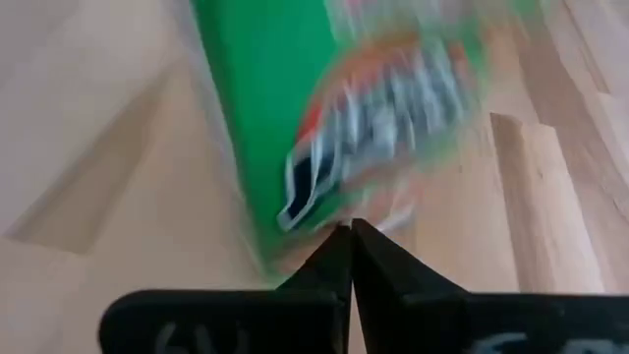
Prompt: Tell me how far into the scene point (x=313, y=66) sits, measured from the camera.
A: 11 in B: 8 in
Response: B

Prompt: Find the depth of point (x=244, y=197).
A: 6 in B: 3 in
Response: A

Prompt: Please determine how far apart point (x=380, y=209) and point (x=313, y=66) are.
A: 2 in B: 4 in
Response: B

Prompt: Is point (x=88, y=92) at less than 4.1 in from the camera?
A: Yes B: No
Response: B

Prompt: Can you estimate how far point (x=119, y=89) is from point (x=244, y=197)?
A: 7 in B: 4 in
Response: B

